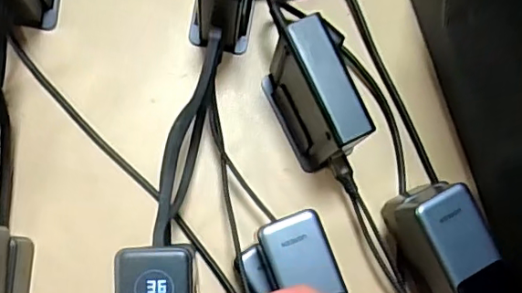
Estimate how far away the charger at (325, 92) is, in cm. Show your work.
Edges: (286, 26), (349, 153)
Physical size ≈ 12.8 cm
Size in pixels = √((349 − 286)² + (153 − 26)²) = 142 px
Focal length ≈ 550 px
Distance from the camera = focal length × physical size ÷ size in pixels = 550 × 12.8 ÷ 142 = 49.6 cm
